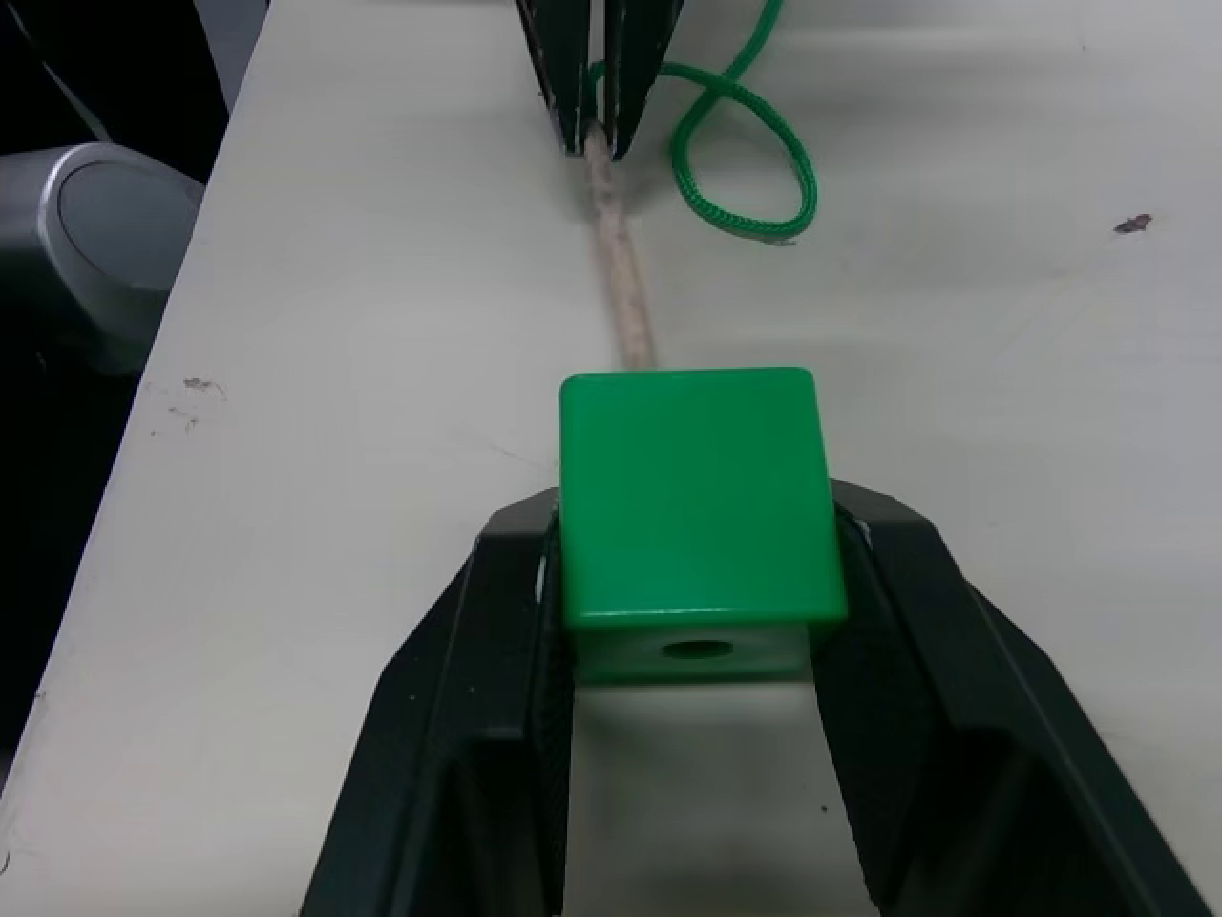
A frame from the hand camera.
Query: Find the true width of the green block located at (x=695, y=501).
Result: Approximately 0.028m.
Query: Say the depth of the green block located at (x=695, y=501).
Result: Maybe 0.077m.
